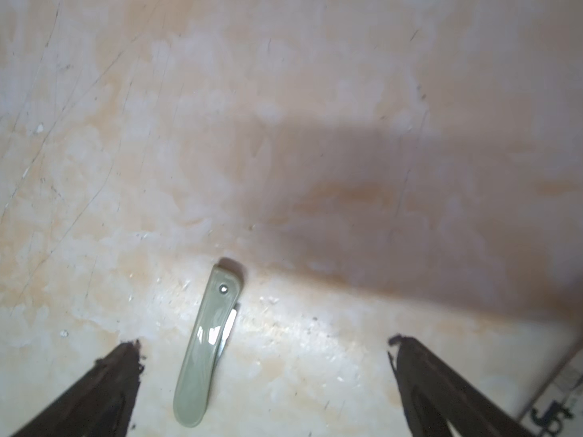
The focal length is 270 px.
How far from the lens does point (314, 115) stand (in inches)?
6.55

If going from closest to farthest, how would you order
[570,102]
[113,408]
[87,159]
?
[113,408] < [570,102] < [87,159]

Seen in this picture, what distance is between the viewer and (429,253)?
0.165 meters

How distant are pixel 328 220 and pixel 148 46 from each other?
164 mm

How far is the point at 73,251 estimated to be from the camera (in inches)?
7.18

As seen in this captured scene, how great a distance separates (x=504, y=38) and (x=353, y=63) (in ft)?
0.258

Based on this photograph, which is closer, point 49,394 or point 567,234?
point 567,234

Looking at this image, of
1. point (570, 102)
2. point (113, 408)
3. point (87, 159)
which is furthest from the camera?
point (87, 159)

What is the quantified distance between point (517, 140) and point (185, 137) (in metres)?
0.194

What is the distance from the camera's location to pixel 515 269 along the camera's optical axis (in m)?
0.162

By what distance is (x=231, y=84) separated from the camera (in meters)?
0.169

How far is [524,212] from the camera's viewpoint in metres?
0.161

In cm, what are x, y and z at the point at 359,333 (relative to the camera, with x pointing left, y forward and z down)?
(-4.0, 17.0, 6.4)

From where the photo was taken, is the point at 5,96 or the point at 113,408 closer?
the point at 113,408

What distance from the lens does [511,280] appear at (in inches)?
6.41

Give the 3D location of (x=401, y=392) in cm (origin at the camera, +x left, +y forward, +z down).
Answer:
(-3.7, 10.0, 5.6)

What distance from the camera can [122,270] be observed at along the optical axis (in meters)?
0.180

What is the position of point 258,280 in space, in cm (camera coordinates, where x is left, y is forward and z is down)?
(2.2, 17.3, 3.7)

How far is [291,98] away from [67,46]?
17.0 centimetres

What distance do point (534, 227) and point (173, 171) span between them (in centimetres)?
21.3

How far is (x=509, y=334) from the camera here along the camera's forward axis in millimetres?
164

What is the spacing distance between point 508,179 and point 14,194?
332mm
